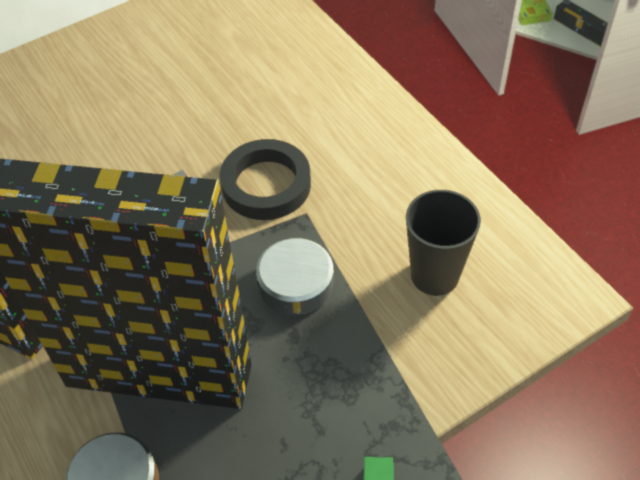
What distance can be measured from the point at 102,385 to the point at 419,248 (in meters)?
0.357

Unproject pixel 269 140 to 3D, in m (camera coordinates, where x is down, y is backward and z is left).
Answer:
(-0.124, -1.104, 0.063)

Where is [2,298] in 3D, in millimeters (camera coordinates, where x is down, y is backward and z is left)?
(57, -864, 310)

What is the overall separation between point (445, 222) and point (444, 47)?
1.447 m

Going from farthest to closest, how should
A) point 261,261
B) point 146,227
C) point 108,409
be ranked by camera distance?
point 261,261 → point 108,409 → point 146,227

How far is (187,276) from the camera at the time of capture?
2.368ft

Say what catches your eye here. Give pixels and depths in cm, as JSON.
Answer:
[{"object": "can", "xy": [295, 276], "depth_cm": 96.7}]

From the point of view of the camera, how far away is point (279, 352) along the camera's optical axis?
95.1cm

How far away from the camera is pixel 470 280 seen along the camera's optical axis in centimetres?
100.1

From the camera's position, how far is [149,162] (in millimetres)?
1119

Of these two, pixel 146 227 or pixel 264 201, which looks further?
pixel 264 201

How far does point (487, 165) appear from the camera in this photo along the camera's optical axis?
2077 millimetres

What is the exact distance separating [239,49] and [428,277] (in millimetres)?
478

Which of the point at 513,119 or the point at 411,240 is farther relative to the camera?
the point at 513,119

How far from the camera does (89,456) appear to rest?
0.848 meters

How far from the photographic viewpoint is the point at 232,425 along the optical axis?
0.902 metres

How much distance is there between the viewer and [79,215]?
0.680 metres

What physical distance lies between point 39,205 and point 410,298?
44.8 centimetres
